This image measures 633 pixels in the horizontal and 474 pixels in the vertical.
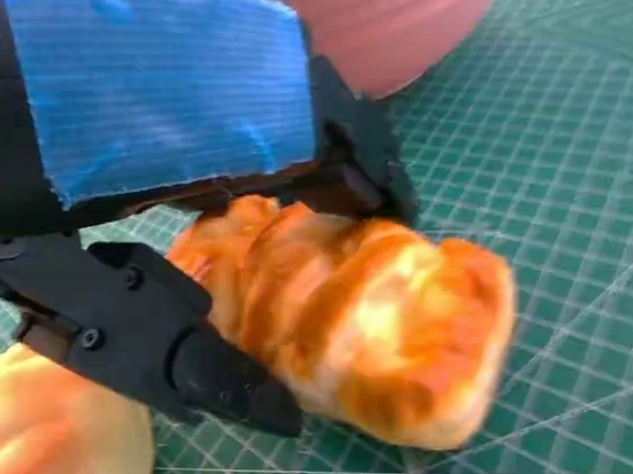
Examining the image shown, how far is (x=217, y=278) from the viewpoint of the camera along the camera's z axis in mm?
134

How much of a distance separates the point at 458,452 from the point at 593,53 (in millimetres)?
194

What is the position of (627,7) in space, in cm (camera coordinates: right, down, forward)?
(15.6, -11.5, 22.8)

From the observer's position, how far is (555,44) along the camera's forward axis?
22.8cm

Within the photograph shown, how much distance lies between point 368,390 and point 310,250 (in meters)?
0.041

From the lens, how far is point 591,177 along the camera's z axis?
6.59 inches

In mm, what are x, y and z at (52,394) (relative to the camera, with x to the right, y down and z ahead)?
(-78, 47, 130)

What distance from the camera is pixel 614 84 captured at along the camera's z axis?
0.640 feet

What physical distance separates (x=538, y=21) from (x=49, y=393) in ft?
0.928

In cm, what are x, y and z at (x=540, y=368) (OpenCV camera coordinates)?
(6.4, 3.8, 12.9)

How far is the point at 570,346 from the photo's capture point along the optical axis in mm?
130

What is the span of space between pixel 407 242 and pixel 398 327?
0.022 meters

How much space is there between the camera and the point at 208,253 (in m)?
0.141

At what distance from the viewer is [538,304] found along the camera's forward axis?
0.142 meters

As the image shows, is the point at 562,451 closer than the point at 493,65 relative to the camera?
Yes

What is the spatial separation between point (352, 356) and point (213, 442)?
0.067 meters

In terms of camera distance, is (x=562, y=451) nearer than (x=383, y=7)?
Yes

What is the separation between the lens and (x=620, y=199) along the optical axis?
15.7 cm

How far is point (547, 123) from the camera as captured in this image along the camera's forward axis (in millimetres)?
193

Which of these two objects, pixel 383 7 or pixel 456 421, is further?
pixel 383 7

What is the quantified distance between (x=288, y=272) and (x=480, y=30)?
0.213 meters
